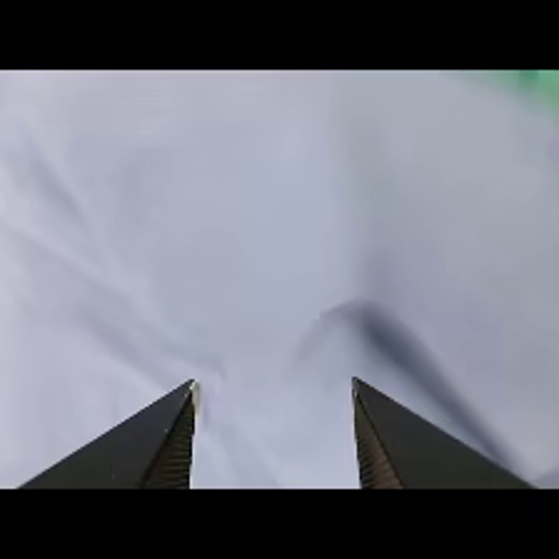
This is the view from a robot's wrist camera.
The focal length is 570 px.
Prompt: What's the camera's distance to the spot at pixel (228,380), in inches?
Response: Approx. 13.5in.

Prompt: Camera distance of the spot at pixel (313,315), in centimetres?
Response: Approx. 31.7cm.

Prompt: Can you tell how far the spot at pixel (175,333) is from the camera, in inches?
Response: Approx. 13.9in.

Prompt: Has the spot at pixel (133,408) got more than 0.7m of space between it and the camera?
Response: No.

